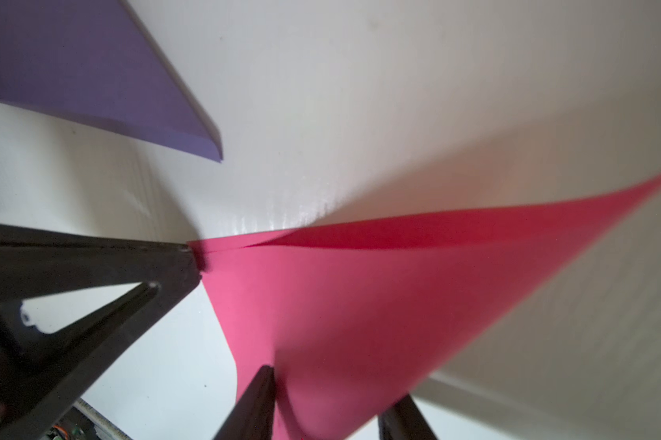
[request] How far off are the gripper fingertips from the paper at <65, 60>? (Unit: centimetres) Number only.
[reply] 12.8
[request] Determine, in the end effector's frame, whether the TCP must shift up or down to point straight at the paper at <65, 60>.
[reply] up
